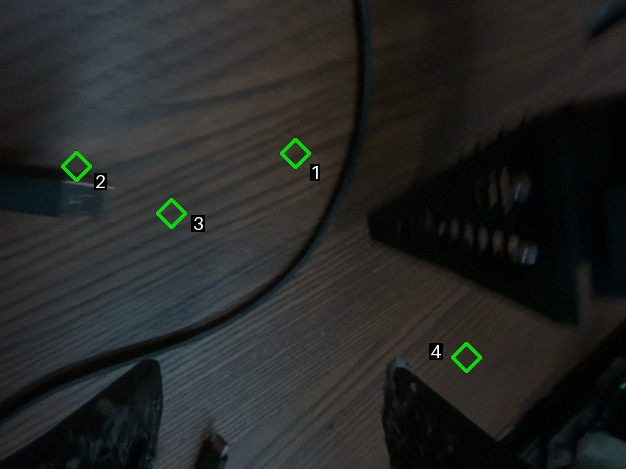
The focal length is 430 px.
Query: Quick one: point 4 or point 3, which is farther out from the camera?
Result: point 4
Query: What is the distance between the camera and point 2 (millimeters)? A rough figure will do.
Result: 132
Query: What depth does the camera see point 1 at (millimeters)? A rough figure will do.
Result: 177
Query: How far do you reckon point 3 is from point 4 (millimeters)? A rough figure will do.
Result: 244
